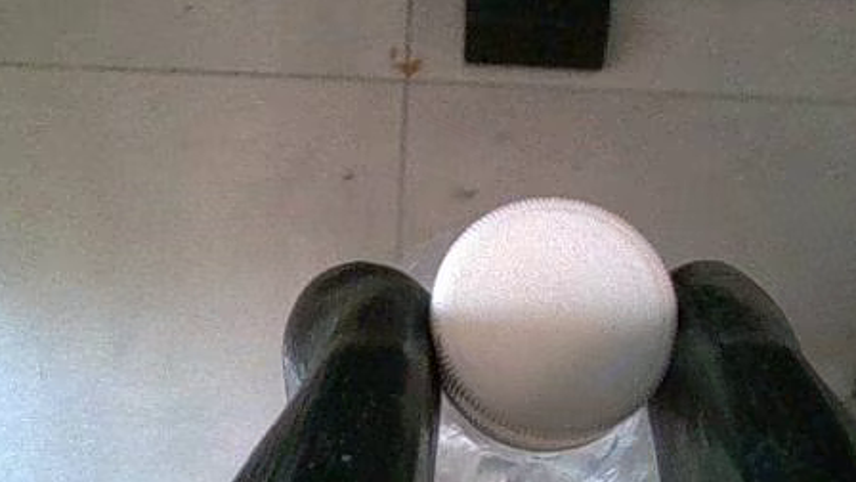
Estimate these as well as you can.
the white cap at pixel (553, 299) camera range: 9 centimeters.
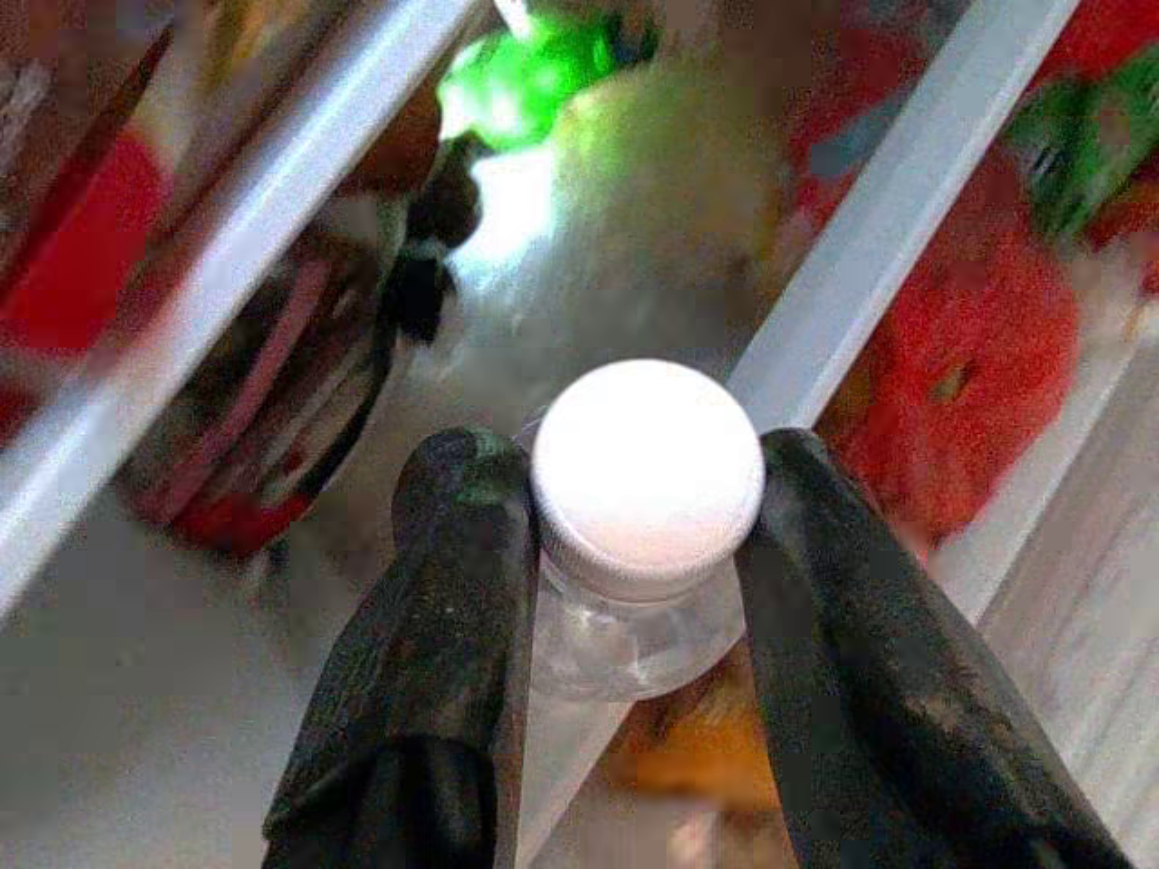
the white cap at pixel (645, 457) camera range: 9 centimeters.
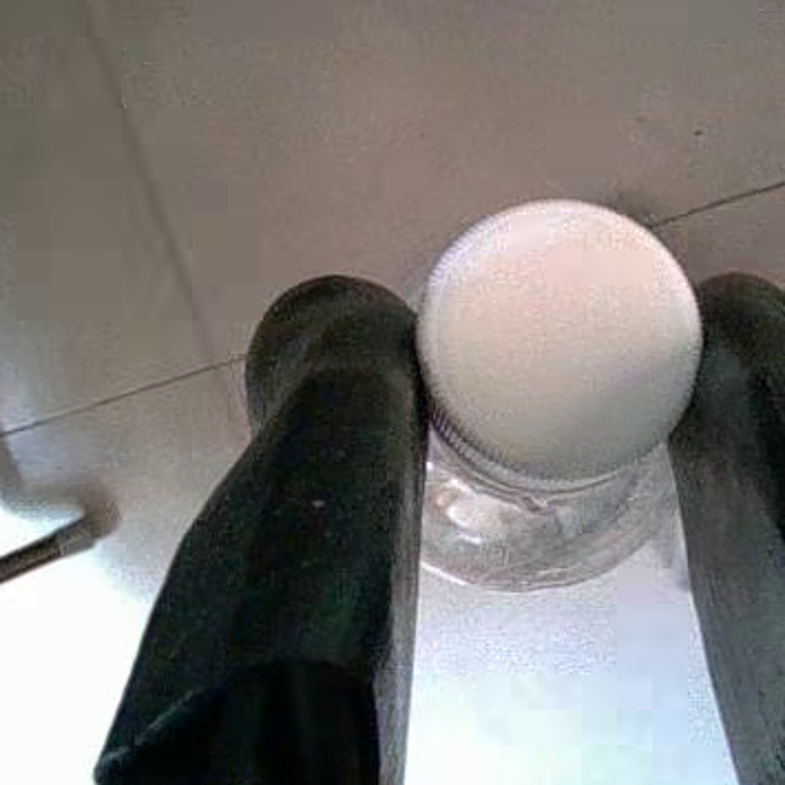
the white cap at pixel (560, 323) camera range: 9 centimeters.
